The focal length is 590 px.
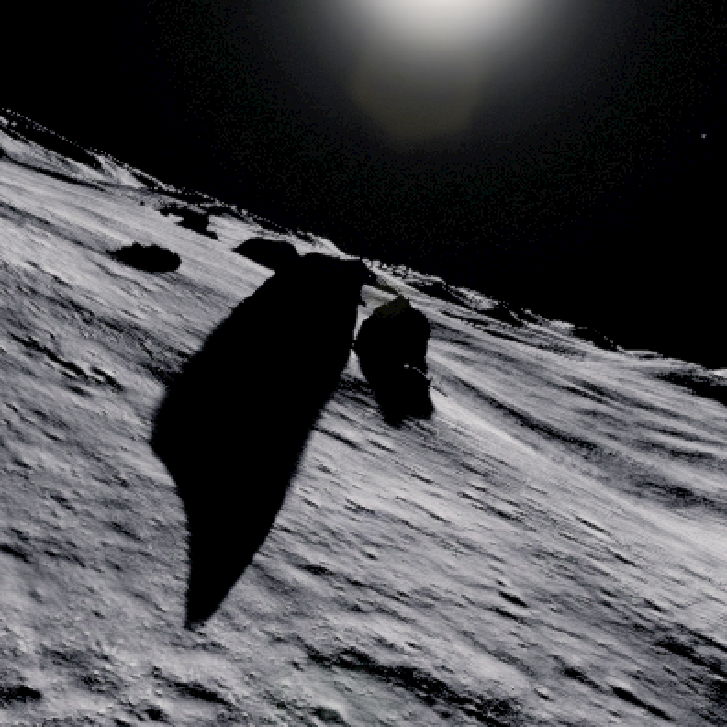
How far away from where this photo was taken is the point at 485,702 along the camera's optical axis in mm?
10831

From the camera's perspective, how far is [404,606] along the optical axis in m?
13.1

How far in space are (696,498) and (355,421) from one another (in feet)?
218

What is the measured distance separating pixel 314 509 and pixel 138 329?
12.7m

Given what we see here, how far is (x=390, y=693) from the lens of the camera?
10160mm

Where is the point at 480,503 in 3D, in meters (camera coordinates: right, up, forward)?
(4.35, -5.29, 21.51)

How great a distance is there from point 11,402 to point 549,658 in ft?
46.5

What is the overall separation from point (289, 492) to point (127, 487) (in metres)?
4.68

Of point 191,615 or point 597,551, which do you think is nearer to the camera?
point 191,615

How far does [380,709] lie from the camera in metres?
9.68

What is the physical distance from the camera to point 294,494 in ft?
54.1

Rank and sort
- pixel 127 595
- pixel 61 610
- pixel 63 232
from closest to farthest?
pixel 61 610 → pixel 127 595 → pixel 63 232

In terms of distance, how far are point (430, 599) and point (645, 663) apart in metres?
6.07

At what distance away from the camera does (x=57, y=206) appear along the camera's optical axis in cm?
5066

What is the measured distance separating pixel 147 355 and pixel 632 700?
1875 cm

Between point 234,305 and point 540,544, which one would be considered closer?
point 540,544

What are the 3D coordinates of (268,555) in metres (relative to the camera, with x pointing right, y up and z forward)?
(-2.10, -4.32, 12.95)

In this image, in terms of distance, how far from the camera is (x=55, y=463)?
12881 millimetres

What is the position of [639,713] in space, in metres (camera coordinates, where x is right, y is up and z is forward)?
(6.07, -7.71, 12.38)

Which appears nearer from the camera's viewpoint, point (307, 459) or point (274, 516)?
point (274, 516)

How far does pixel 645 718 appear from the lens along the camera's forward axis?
12.3 meters

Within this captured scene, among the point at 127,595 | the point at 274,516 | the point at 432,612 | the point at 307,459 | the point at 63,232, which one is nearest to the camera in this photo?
the point at 127,595

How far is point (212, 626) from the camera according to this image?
402 inches
